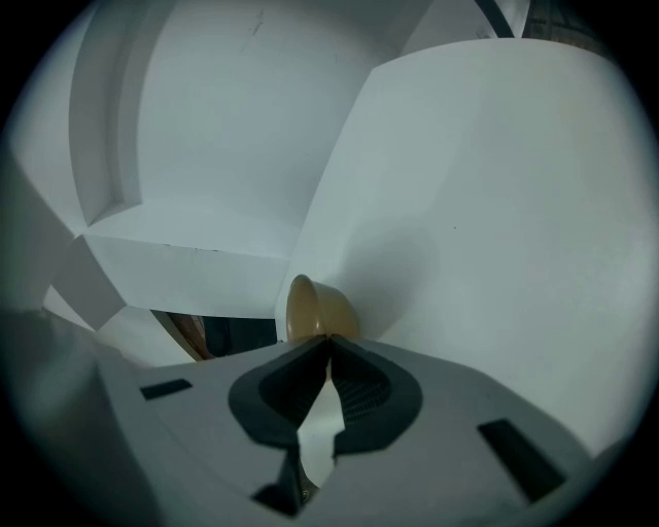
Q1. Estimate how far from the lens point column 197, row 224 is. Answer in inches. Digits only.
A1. 15.7

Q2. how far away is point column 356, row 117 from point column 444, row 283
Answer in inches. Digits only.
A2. 11.1

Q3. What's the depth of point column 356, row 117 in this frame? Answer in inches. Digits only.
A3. 8.0

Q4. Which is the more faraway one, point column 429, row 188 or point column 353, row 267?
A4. point column 353, row 267

